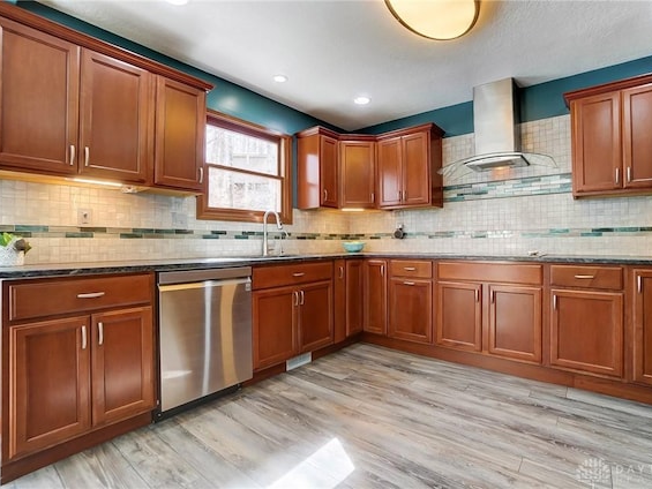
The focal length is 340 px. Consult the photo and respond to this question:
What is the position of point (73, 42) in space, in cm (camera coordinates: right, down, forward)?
(-144, -116, 199)

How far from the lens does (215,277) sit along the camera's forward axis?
2.35m

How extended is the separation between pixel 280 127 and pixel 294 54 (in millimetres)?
1051

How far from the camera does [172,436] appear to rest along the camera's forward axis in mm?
1970

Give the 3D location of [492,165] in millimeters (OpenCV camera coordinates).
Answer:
(1617, -769, 3292)

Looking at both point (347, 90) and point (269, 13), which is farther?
point (347, 90)

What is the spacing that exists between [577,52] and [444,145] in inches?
55.0

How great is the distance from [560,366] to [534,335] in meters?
0.27

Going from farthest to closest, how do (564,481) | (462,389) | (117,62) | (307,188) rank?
(307,188) → (462,389) → (117,62) → (564,481)

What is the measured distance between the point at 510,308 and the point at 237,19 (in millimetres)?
2989

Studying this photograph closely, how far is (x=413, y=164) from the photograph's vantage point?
3714 mm

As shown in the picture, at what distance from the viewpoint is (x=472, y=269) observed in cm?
301

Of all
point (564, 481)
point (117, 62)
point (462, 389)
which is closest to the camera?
point (564, 481)

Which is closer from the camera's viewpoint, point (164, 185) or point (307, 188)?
point (164, 185)

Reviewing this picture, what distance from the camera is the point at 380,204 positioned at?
3992mm

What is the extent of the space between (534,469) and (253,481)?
134 centimetres

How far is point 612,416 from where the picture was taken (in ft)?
6.97

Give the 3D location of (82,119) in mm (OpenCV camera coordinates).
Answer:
(-1417, -731, 2039)

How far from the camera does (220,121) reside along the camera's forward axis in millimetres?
3170

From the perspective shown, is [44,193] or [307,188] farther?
[307,188]

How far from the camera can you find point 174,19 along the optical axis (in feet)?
7.49

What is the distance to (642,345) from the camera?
2.28 metres

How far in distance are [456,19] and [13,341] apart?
277 centimetres
